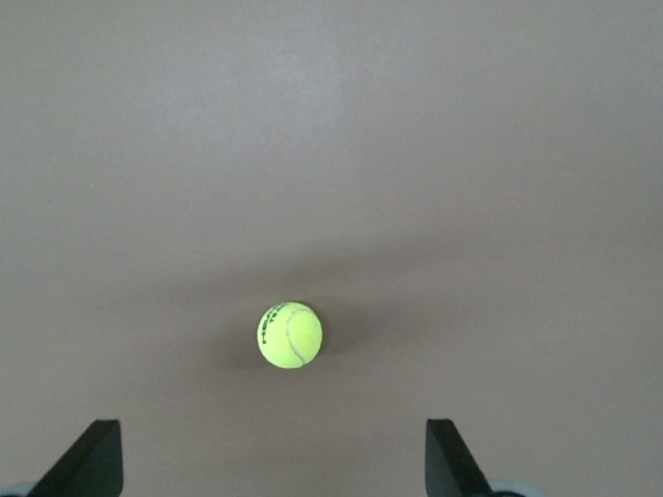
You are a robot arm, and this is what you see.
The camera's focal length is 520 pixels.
From the viewpoint of this shot, is the surface at (x=632, y=331) under 40 centimetres away?

no

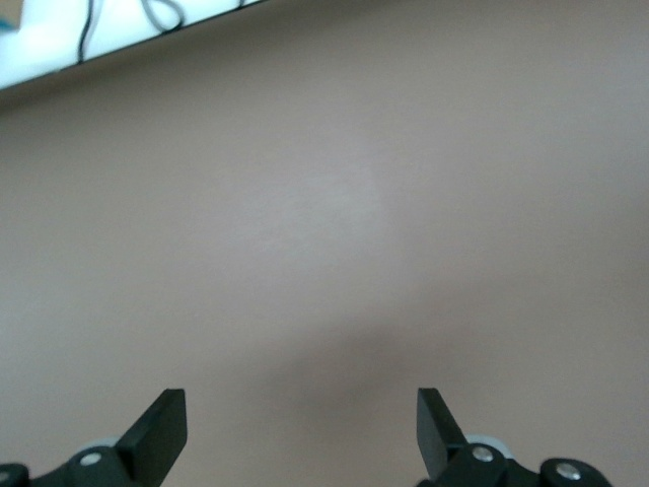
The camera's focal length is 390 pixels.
From the viewpoint of this shot, is the surface at (x=329, y=47) under 80 centimetres away?

yes

